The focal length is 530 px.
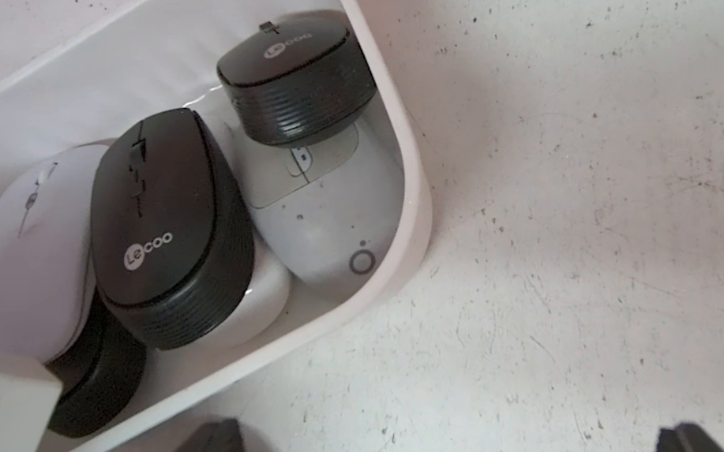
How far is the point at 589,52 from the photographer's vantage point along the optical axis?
0.753 ft

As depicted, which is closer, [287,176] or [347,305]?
[347,305]

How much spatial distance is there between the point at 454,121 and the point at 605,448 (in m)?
0.147

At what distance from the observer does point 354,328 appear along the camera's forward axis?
260mm

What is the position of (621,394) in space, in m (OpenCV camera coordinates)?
(0.106, 0.064, 0.209)

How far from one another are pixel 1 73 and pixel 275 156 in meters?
0.244

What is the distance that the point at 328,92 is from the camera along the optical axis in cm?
21.3

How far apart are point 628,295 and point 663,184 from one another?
0.155 ft

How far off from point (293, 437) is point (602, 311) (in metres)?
0.149

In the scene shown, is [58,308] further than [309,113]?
Yes

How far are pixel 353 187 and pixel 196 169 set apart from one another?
0.067m

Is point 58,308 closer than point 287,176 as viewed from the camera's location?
No

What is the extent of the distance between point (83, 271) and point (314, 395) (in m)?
0.119

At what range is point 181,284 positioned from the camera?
22.5 cm

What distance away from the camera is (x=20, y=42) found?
378 millimetres

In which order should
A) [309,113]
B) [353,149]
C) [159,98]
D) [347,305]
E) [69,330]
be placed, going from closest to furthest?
[347,305] → [309,113] → [353,149] → [69,330] → [159,98]

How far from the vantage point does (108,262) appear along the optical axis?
0.788 ft

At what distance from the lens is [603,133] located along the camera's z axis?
0.731 feet

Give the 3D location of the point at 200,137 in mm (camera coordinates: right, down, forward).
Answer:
(-70, -39, 252)

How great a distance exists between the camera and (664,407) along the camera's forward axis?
0.202m

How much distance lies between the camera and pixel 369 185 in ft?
0.764

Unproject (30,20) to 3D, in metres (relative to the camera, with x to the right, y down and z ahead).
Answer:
(-0.212, -0.128, 0.379)

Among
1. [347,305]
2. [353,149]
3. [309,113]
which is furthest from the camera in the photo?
[353,149]
